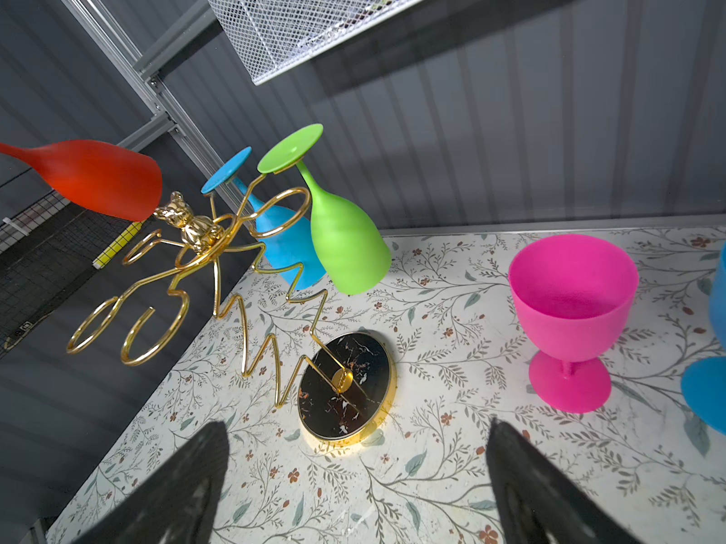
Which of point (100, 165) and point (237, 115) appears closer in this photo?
point (100, 165)

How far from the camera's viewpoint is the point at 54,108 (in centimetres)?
56.6

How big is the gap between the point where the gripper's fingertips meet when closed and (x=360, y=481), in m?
0.34

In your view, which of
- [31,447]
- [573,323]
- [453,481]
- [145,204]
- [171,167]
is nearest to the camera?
[573,323]

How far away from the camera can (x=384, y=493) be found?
0.35 metres

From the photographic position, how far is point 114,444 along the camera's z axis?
2.207ft

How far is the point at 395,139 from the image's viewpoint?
532 millimetres

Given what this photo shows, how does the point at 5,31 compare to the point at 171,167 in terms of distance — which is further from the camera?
the point at 171,167

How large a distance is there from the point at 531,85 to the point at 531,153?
92mm

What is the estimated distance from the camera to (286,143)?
0.32 meters

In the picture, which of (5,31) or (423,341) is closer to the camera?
(423,341)

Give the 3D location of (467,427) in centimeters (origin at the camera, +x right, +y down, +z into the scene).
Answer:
(12.0, 16.8, 35.9)

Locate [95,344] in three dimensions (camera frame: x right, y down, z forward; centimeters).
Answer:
(-56.6, 14.3, 63.7)

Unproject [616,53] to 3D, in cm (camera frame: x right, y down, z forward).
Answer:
(27.8, -22.5, 33.5)

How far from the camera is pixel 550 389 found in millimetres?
344

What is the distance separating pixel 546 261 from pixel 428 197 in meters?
0.34

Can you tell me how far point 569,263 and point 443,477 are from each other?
9.68 inches

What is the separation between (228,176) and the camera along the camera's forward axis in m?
0.34

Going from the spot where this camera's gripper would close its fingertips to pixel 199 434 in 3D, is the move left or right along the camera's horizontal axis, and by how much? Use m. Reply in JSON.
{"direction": "left", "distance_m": 0.043}

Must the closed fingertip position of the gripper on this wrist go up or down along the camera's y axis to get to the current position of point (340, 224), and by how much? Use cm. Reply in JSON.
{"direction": "up", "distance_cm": 9.8}

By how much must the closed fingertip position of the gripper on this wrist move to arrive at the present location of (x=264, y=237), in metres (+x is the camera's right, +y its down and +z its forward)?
(-0.090, -0.079, 0.188)

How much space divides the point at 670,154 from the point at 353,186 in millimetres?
493

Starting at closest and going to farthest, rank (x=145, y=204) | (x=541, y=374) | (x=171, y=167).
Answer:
(x=541, y=374)
(x=145, y=204)
(x=171, y=167)

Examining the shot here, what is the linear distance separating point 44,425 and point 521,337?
2.826 ft

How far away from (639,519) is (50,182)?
2.063 feet

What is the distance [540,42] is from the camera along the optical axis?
1.165 ft

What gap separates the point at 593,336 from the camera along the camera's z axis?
0.752ft
